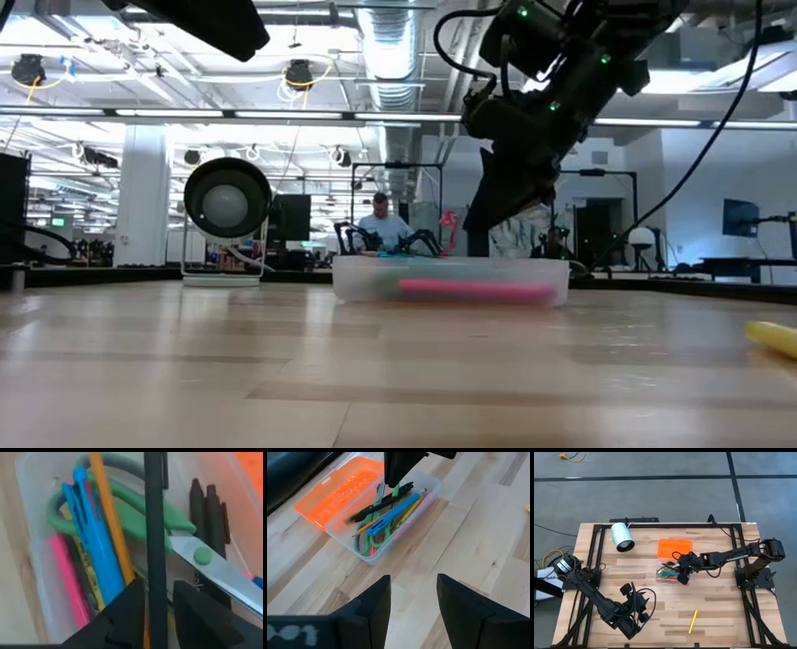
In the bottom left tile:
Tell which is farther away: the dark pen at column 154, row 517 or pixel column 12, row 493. The farther one is pixel column 12, row 493.
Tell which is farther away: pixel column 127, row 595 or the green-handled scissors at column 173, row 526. The farther one is the green-handled scissors at column 173, row 526.
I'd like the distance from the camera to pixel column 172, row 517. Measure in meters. About 0.161m.
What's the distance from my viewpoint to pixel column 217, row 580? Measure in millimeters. Roughly 142mm from the viewpoint.
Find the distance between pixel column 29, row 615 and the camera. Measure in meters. Roughly 0.184m.
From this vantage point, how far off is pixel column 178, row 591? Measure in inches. Roughly 3.8in.
